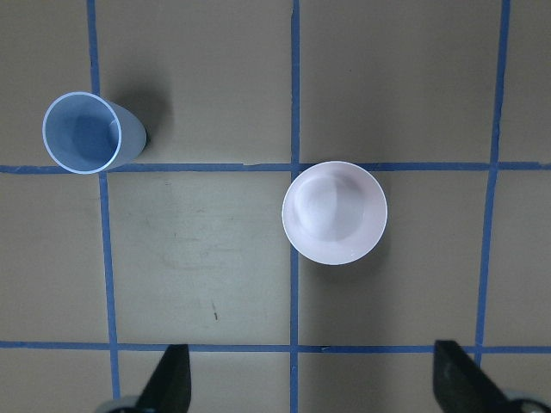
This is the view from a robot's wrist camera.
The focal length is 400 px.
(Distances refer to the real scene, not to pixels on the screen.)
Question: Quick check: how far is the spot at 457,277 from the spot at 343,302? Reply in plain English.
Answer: The straight-line distance between the spot at 457,277 and the spot at 343,302 is 0.145 m.

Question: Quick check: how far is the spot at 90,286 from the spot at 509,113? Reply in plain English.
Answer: The straight-line distance between the spot at 90,286 and the spot at 509,113 is 0.558 m.

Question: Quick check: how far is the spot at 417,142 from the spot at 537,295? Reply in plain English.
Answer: The straight-line distance between the spot at 417,142 and the spot at 537,295 is 0.250 m.

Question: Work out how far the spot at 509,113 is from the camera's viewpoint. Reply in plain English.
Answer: The spot at 509,113 has a depth from the camera of 0.469 m.

